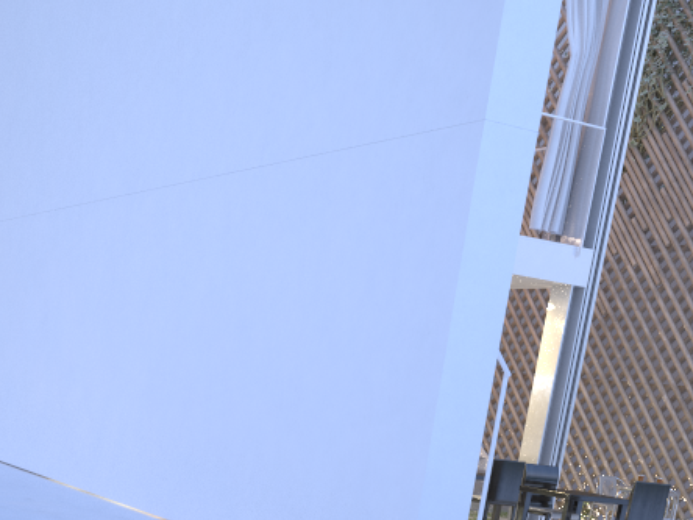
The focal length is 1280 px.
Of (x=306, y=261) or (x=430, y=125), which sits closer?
(x=430, y=125)

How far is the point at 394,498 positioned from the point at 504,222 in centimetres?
85

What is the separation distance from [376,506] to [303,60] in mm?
1701

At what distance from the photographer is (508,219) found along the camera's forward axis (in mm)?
4325

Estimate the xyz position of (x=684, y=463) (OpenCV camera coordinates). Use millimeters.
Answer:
(2056, 1160, 8296)

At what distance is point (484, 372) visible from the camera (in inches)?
169

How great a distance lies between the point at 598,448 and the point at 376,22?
15.1 feet

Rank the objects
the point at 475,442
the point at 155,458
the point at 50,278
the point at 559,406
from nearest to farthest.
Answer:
the point at 475,442
the point at 155,458
the point at 559,406
the point at 50,278

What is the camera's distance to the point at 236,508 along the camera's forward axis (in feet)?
17.3

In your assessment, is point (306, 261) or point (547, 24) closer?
point (547, 24)

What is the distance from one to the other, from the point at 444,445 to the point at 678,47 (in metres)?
5.39

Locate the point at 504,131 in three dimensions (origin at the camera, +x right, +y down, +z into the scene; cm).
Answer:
(45, -32, 431)

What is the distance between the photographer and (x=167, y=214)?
6253 mm

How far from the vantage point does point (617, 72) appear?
7.03 m

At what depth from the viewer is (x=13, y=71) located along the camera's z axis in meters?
8.55

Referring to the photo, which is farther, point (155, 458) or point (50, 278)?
point (50, 278)

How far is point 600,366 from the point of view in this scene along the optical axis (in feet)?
29.6

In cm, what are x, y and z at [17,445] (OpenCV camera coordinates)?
(-193, 97, 788)

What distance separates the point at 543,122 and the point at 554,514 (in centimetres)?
431

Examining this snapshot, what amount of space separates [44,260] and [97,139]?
2.94ft

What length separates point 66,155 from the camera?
7562 millimetres

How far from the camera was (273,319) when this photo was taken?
5228 mm

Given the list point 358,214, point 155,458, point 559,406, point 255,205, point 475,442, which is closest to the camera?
point 475,442
